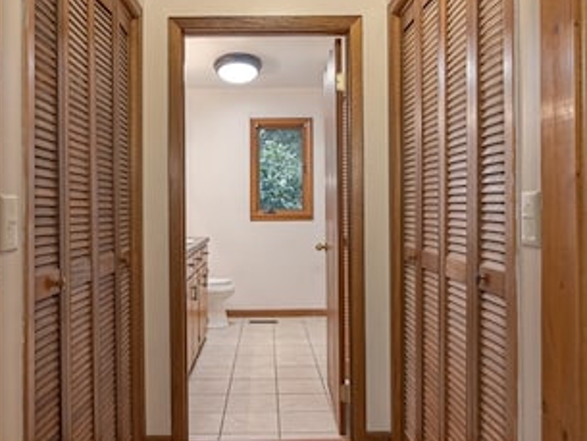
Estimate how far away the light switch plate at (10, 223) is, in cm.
125.3
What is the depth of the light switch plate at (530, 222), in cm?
126.1
